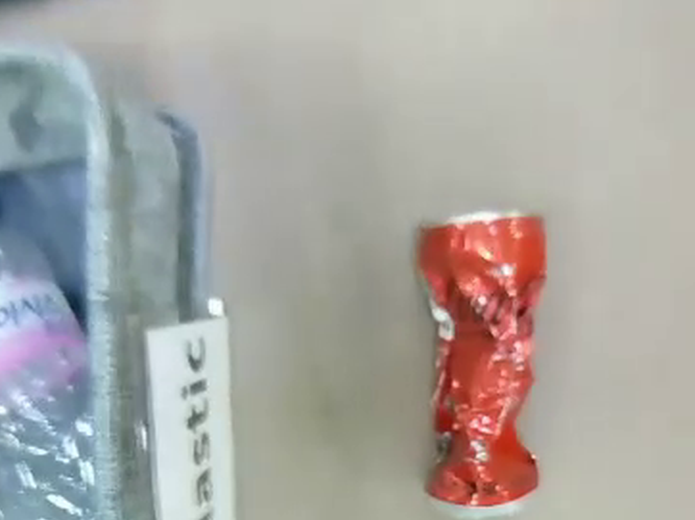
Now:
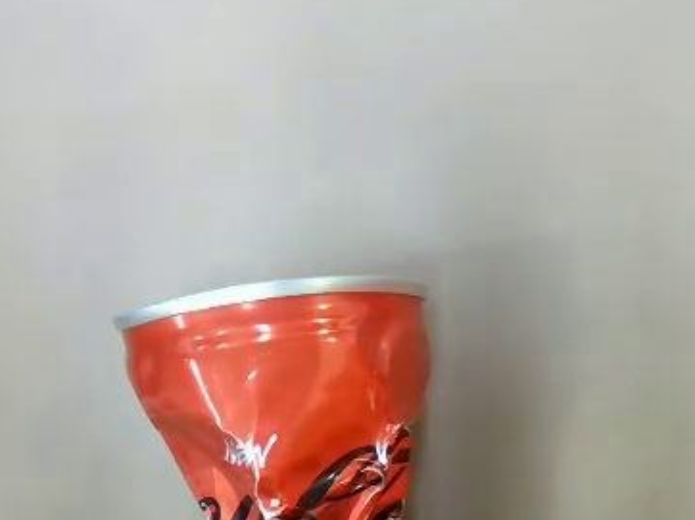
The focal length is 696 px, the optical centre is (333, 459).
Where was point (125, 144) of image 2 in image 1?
[384, 139]
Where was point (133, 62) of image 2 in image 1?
[388, 97]
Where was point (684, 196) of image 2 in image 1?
[632, 187]
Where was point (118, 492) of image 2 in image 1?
[372, 313]
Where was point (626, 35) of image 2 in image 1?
[611, 112]
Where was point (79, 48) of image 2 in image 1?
[357, 84]
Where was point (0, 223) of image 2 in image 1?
[311, 169]
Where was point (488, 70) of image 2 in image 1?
[551, 125]
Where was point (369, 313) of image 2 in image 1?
[538, 226]
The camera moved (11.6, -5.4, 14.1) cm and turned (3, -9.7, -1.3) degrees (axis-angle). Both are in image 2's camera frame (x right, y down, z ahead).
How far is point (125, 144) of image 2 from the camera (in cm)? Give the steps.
Same point in image 1: (384, 139)
Lens distortion: too large to triangulate
Depth ≈ 13.4 cm
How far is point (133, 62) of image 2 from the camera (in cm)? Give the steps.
Same point in image 1: (388, 97)
Lens distortion: too large to triangulate
Depth ≈ 13.0 cm
